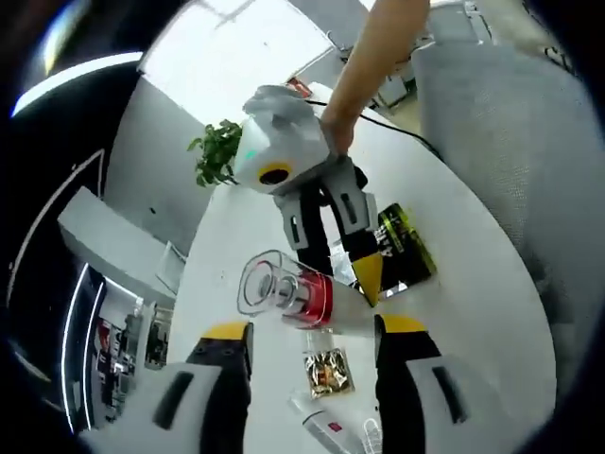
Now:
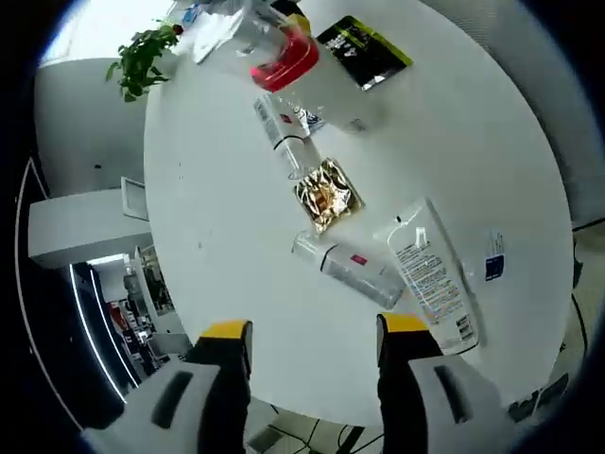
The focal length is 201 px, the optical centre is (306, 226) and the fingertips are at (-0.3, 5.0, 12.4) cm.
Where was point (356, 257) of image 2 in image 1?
[333, 425]
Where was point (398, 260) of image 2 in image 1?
[366, 436]
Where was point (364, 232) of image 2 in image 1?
[347, 409]
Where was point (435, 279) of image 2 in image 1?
out of view
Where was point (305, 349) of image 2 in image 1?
out of view
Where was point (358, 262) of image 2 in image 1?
[333, 429]
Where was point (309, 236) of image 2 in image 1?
[303, 397]
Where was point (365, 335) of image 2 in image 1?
out of view
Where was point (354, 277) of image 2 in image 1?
[325, 438]
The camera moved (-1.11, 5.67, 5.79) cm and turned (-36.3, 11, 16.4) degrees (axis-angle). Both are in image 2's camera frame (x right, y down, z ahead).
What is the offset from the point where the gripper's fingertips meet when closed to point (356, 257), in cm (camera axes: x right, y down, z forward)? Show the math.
In image 1: (333, 425)
Lens distortion: too large to triangulate
Estimated depth ≈ 19.3 cm
Right of the camera = (x - centre x) × depth / focal length = (356 - 306) × 19.3 / 201 = 4.8 cm
Down from the camera = (y - centre y) × depth / focal length = (257 - 226) × 19.3 / 201 = 3.0 cm
From the fingertips = (right, down, depth) - fingertips = (4.8, 3.0, 19.3) - (-0.3, 5.0, 12.4) = (5.1, -2.0, 6.9) cm
Between the fingers? no
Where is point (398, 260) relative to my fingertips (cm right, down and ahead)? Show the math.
In image 1: (366, 436)
Lens distortion: too large to triangulate
Estimated depth ≈ 16.6 cm
Right of the camera ≈ 8.3 cm
Down from the camera ≈ 3.0 cm
From the fingertips = (right, down, depth) - fingertips = (8.3, 3.0, 16.6) - (-0.3, 5.0, 12.4) = (8.6, -2.0, 4.2) cm
Between the fingers? no
